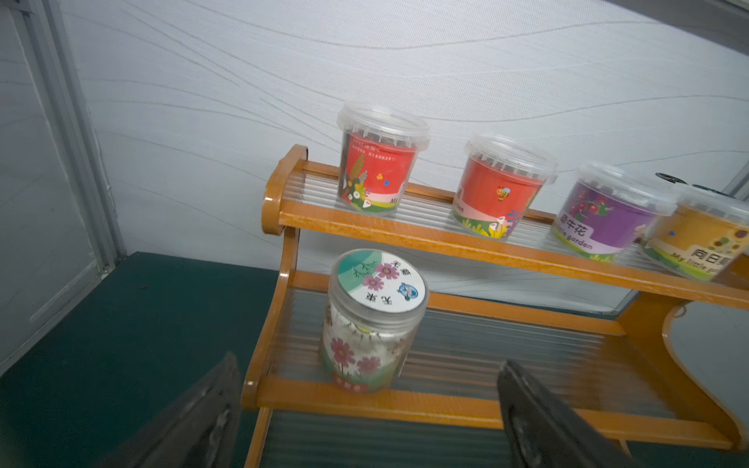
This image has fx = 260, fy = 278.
Between the jar @ x=371, y=323 and the dark green counter @ x=121, y=344, the distance is fifteen inches.
For the jar @ x=371, y=323, the width is three inches.
Of the dark green counter @ x=121, y=344 and the jar @ x=371, y=323, the one nearer the lens is the jar.
